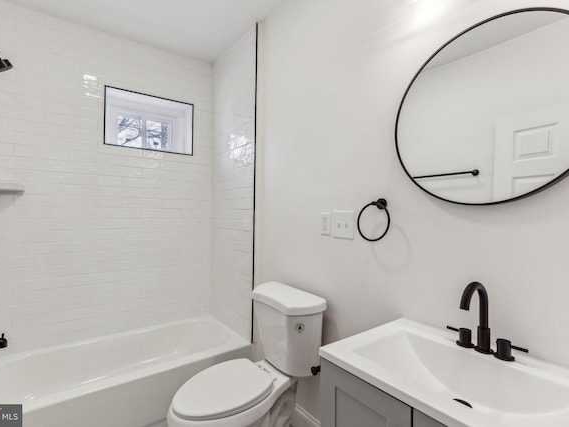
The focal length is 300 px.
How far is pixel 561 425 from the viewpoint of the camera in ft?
2.33

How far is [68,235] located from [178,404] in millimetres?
1496

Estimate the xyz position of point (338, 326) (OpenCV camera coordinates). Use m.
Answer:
(0.27, 0.57, 1.51)

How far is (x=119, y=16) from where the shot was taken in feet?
6.57

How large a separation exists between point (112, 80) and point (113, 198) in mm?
898

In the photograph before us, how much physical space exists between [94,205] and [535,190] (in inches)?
97.8

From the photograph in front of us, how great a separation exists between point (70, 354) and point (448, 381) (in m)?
2.31

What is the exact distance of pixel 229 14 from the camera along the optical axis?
200 centimetres

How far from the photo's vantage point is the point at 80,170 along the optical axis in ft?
6.86

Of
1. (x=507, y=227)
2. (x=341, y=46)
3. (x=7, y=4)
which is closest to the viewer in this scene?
(x=507, y=227)

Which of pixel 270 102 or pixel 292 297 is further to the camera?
pixel 270 102

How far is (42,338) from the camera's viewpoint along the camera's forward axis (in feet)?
6.44

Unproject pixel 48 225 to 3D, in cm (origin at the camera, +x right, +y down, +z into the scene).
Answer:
(-163, 8, 198)

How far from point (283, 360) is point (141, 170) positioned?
5.87 ft

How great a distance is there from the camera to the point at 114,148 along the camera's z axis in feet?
7.27

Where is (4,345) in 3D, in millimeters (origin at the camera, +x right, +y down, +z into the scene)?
(-1347, 634, 1374)

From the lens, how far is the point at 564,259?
2.85ft

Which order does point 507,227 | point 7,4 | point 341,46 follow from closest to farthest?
1. point 507,227
2. point 341,46
3. point 7,4

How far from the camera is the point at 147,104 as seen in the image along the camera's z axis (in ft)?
8.15

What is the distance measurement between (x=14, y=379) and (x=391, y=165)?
8.26 feet

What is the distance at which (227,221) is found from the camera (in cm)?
243

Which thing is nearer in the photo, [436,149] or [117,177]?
[436,149]

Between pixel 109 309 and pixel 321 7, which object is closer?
pixel 321 7
